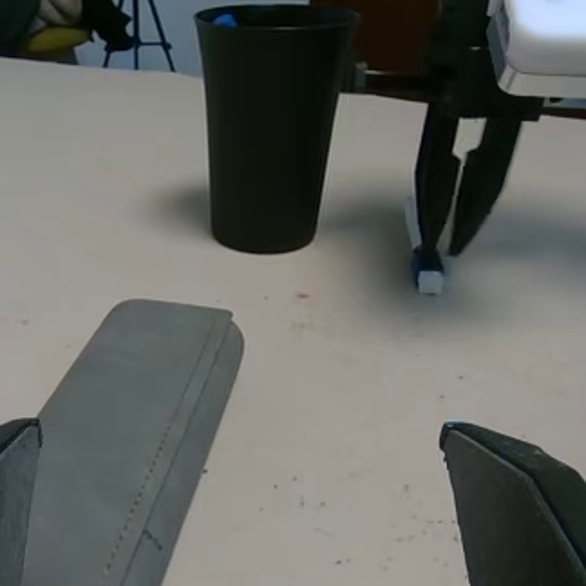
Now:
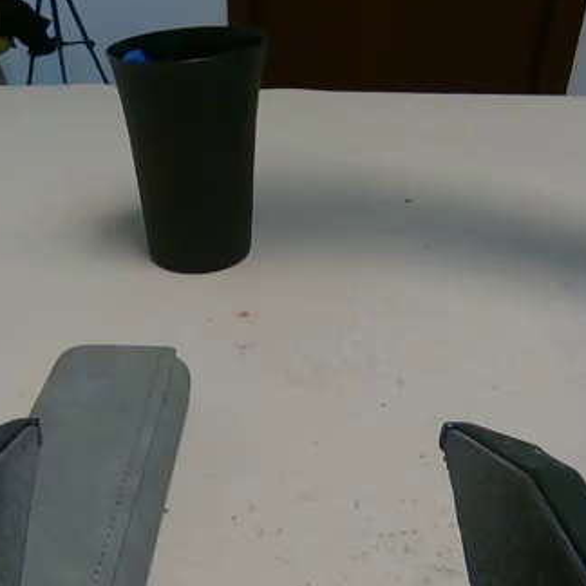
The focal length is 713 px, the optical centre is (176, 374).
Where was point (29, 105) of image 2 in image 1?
[105, 86]
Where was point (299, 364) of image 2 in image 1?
[356, 348]
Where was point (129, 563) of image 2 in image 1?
[165, 510]
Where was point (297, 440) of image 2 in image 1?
[348, 419]
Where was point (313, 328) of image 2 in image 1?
[374, 316]
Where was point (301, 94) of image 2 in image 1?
[378, 101]
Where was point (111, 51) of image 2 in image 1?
[201, 16]
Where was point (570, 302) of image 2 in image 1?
out of view
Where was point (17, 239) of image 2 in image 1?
[79, 204]
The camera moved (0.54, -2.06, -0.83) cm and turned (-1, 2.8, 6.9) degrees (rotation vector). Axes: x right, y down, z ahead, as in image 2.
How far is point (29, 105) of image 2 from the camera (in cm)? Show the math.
Match in image 1: (105, 86)
Lens distortion: small
Without the rotation = (105, 86) rotated by (1, -2.8, -6.9) degrees = (34, 82)
Parallax in y = 82 - 105 = -23 px
Pixels from centre = 82 - 374 = -292 px
Depth = (focal length * move down - pixels from centre * move ahead) / parallax = (713 * (-2.06) - (-292) * (-0.83)) / (-23) = (-1468.78 - 242.36) / (-23) = -1711.14 / (-23) = 74.4 cm
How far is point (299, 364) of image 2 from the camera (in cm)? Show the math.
Match in image 1: (356, 348)
Lens distortion: small
Without the rotation = (356, 348) rotated by (1, -2.8, -6.9) degrees = (315, 317)
Parallax in y = 317 - 364 = -47 px
Pixels from centre = 317 - 374 = -57 px
Depth = (focal length * move down - pixels from centre * move ahead) / parallax = (713 * (-2.06) - (-57) * (-0.83)) / (-47) = (-1468.78 - 47.31) / (-47) = -1516.09 / (-47) = 32.3 cm
